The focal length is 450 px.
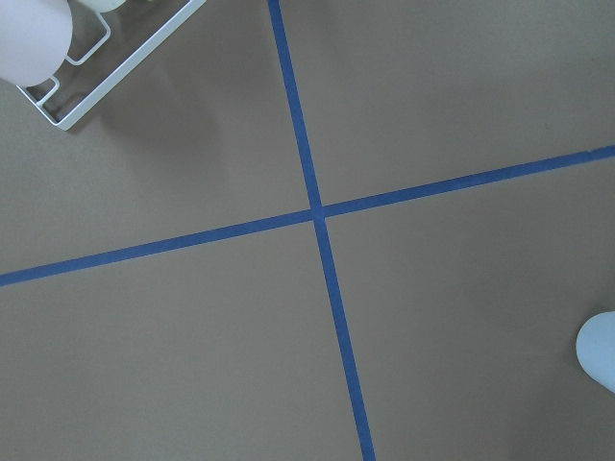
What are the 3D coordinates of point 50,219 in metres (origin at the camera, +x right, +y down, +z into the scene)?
(-0.228, -0.012, 0.395)

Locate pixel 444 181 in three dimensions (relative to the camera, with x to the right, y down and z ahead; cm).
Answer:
(11.5, -4.3, 37.9)

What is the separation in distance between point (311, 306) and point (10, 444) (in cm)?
28.5

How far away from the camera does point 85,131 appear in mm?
399

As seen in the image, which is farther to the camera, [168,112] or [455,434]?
[168,112]

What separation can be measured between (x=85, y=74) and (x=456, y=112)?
0.331 metres

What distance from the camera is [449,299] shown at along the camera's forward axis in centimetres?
37.1

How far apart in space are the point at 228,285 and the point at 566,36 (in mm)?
362

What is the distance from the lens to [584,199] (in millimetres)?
372

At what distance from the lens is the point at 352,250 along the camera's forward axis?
14.90 inches

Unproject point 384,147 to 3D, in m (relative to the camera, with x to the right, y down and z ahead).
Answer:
(0.066, -0.074, 0.384)

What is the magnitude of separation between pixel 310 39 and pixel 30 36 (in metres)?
0.216

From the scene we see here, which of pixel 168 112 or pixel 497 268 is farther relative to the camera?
pixel 168 112

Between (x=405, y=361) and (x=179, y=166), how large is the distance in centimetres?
25.5

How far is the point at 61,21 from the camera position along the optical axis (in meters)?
0.302

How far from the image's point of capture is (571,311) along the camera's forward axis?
36.5 cm

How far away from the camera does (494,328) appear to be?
367mm

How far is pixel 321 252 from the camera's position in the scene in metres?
0.380

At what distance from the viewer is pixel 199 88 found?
0.397 m

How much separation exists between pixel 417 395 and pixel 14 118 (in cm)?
42.9
